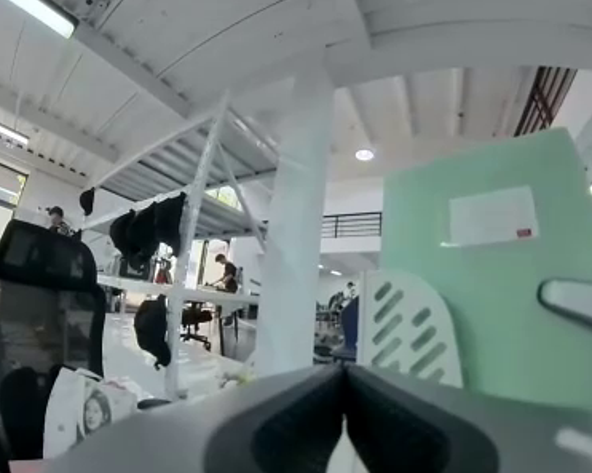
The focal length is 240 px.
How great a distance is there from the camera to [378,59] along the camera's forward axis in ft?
4.679

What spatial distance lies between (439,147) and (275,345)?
7800 mm

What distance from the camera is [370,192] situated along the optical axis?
7.337m

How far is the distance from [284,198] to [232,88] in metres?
1.487

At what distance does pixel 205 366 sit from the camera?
1.266 m

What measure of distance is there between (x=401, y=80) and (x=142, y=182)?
5.488 metres

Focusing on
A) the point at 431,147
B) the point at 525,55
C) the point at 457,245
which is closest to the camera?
the point at 457,245

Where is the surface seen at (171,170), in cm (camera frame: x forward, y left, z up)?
(174.8, 94.7, 49.9)

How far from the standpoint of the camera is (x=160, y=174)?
71.93 inches

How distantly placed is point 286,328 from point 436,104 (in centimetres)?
667.3

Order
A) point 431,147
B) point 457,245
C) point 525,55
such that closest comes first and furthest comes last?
1. point 457,245
2. point 525,55
3. point 431,147

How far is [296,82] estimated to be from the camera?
162.3cm

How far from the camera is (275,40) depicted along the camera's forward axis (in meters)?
1.644

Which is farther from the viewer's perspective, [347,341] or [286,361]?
[347,341]

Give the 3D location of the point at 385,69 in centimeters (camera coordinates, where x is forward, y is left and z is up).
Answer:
(147.6, -60.4, 122.6)

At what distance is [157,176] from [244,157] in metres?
0.862

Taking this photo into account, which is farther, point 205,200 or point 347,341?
point 347,341

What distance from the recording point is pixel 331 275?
27.177 feet

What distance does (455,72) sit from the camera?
159.11 inches

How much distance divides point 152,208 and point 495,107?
24.282 ft

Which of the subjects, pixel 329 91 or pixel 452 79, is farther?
pixel 452 79

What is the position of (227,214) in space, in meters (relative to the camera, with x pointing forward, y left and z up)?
(1.339, 0.381, 0.120)

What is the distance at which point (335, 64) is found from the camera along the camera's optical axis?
155.0 centimetres
